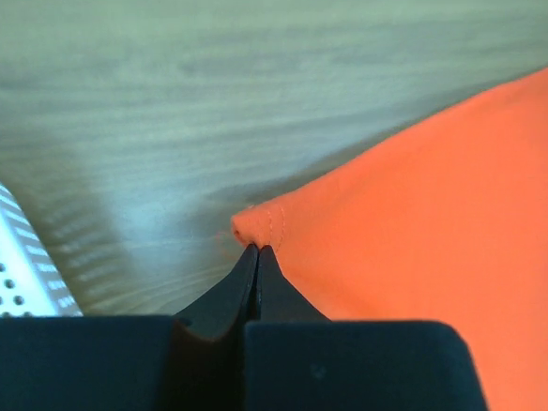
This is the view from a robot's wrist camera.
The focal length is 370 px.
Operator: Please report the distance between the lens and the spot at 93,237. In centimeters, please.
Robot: Approximately 25cm.
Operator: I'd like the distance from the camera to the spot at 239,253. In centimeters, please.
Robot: Approximately 27cm.
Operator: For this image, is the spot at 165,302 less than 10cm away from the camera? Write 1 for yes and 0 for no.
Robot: 0
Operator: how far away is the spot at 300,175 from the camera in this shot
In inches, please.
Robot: Approximately 11in.
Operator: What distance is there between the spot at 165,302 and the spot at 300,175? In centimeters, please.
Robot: Approximately 14cm.
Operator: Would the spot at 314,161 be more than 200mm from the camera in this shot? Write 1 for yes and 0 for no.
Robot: 1
